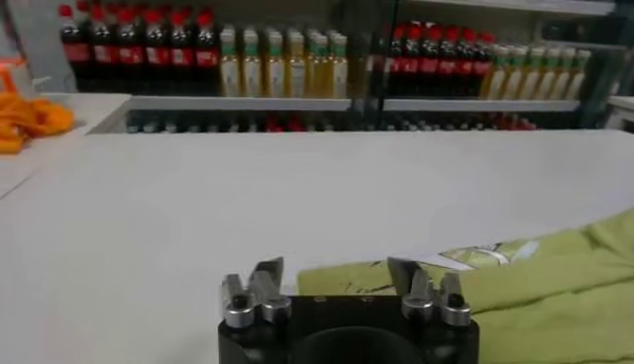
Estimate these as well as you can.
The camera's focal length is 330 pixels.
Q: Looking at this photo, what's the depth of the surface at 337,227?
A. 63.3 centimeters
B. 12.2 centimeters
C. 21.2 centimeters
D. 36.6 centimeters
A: D.
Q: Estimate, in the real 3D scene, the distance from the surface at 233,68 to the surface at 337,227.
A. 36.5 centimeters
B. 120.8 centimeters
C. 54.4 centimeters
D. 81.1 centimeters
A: D.
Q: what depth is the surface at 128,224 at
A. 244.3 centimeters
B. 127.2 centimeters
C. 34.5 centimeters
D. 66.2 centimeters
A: C.
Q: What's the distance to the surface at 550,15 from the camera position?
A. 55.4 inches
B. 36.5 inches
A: A.
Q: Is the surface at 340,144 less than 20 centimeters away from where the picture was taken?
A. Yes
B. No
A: B.
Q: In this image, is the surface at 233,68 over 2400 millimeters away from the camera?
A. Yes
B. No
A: B.
